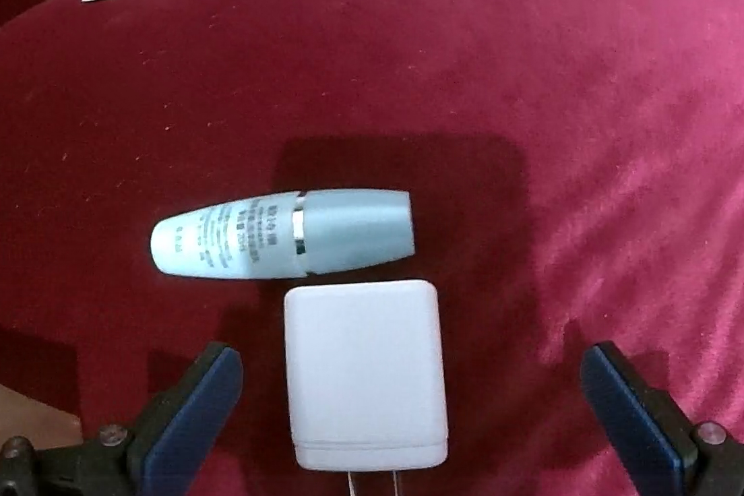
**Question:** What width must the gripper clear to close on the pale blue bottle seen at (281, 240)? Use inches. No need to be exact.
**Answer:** approx. 1in

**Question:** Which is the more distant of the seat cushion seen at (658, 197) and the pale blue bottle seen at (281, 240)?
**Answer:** the seat cushion

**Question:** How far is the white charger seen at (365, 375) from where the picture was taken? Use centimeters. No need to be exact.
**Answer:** approx. 10cm

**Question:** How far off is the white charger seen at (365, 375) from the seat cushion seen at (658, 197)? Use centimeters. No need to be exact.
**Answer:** approx. 13cm

